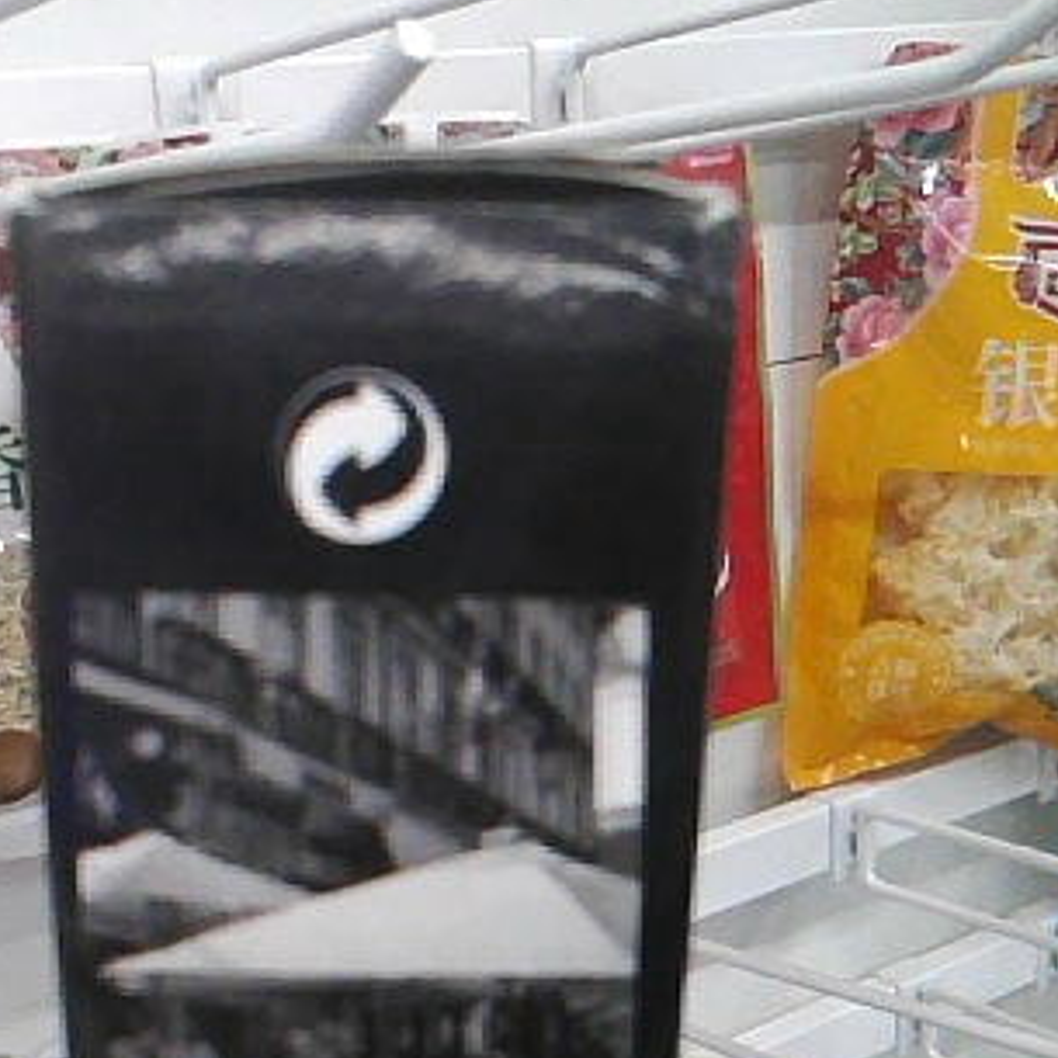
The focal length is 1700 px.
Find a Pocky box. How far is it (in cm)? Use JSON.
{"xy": [376, 431], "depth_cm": 7.3}
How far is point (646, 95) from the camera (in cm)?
56.7
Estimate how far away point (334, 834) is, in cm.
7.9
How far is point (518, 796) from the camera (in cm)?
7.9
